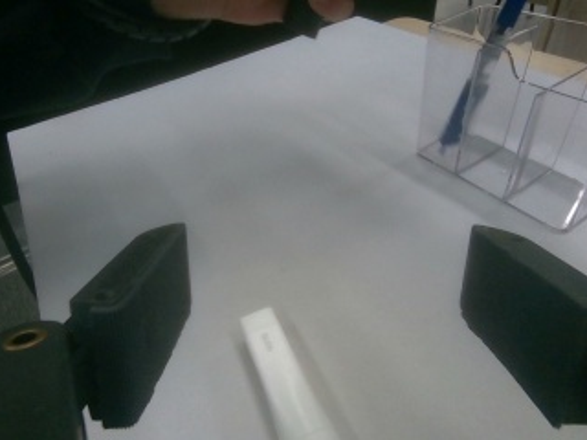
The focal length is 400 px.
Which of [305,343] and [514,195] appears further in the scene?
[514,195]

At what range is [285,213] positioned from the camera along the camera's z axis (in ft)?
0.969

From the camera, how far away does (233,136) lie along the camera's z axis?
0.382 meters

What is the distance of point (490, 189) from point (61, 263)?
30.9 cm

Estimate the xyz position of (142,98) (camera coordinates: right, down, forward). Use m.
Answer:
(-0.178, -0.143, 0.465)

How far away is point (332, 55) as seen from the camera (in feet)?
1.636

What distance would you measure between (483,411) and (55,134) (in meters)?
0.453

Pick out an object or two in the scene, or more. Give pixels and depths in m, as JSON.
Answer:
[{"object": "organizer", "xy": [562, 138], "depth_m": 0.222}, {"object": "pen", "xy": [466, 101], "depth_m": 0.265}]

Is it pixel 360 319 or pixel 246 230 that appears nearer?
pixel 360 319

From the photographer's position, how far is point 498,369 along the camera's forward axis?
0.195m

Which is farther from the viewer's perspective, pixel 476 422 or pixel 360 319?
pixel 360 319

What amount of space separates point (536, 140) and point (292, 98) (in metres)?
0.255

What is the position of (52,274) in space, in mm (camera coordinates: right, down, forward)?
(-167, 38, 273)

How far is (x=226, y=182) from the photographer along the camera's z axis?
330mm

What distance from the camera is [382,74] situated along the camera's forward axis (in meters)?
0.449

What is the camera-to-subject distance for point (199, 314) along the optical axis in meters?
0.237

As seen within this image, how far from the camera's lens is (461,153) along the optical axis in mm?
289
